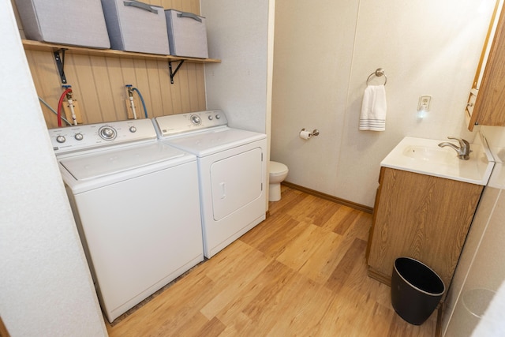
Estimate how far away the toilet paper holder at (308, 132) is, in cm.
263.9
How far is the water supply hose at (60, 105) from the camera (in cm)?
153.9
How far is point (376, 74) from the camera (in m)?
2.08
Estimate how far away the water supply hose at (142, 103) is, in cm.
194.8
